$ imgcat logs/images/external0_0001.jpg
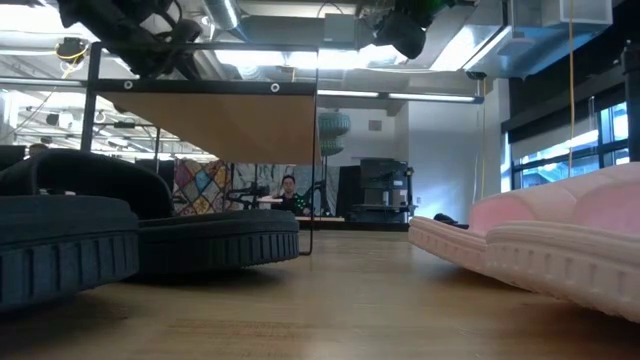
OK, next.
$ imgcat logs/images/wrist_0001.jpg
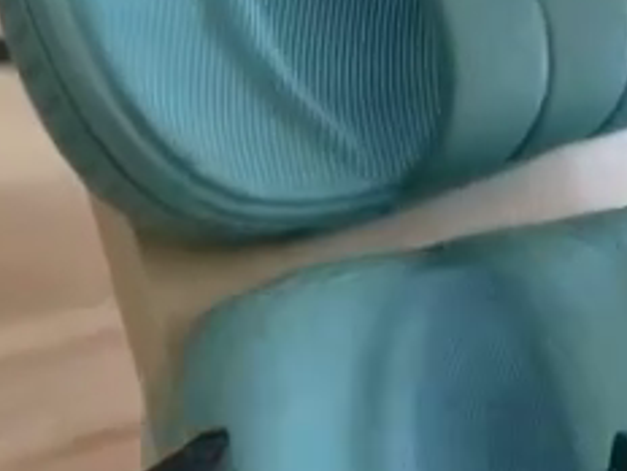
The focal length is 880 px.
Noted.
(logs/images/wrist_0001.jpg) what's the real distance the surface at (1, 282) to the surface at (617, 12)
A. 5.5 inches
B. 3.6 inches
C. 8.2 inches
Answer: C
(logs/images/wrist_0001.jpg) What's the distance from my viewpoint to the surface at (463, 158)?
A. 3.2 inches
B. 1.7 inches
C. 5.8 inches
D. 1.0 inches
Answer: C
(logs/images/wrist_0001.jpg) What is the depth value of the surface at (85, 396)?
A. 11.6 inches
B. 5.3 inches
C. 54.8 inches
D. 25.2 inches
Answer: A
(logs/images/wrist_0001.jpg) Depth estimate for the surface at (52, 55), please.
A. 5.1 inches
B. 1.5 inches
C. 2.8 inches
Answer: A
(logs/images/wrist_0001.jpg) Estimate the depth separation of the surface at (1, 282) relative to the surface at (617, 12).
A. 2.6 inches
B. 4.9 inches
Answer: B
